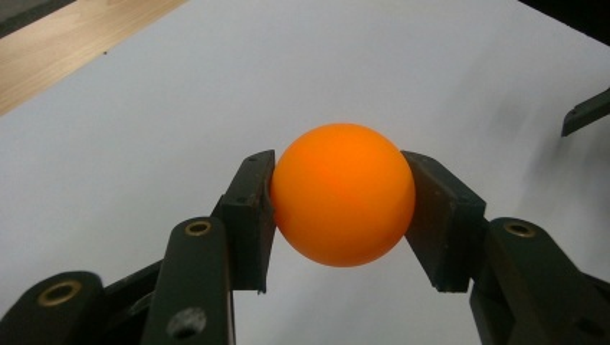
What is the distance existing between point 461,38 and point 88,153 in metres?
0.391

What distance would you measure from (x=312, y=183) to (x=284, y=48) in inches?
10.49

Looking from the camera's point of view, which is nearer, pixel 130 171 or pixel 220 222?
pixel 220 222

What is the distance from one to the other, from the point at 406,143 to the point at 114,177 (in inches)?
9.59

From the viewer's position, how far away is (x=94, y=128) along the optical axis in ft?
0.822

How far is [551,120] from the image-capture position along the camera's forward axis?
31.6 cm

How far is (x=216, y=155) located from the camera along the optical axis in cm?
25.3

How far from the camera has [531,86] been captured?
0.333m

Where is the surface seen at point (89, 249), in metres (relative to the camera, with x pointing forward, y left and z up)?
(0.212, 0.146, -0.053)

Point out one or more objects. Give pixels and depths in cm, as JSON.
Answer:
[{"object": "orange ball", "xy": [341, 194], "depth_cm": 8.0}]

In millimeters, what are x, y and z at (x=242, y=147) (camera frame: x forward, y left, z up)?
(259, 51, 20)

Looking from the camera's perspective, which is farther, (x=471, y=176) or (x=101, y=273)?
(x=471, y=176)

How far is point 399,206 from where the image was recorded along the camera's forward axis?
0.084 m

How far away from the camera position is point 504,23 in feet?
1.226

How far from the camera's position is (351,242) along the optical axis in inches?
3.23

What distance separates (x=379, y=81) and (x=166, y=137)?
20.6 centimetres

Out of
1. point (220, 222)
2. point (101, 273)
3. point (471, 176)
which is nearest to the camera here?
point (220, 222)

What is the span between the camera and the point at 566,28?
1.256 ft
